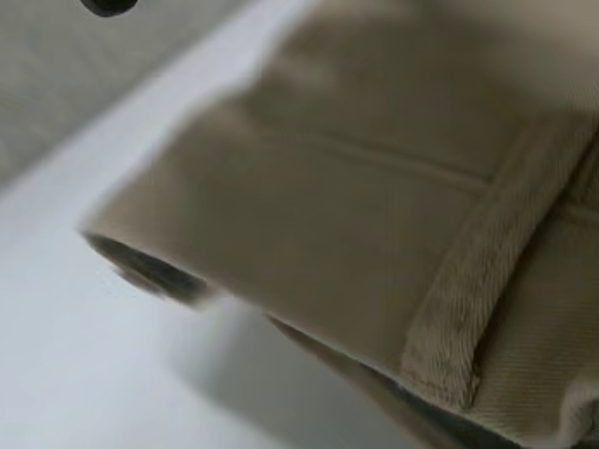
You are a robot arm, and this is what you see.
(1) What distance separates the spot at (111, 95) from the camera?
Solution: about 25.2 in
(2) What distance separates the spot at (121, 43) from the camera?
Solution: about 25.1 in
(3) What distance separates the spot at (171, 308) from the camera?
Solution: about 10.9 in
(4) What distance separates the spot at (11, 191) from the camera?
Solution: about 23.1 in
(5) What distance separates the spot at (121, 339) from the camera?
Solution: about 10.9 in
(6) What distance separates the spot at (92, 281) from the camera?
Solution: about 13.2 in
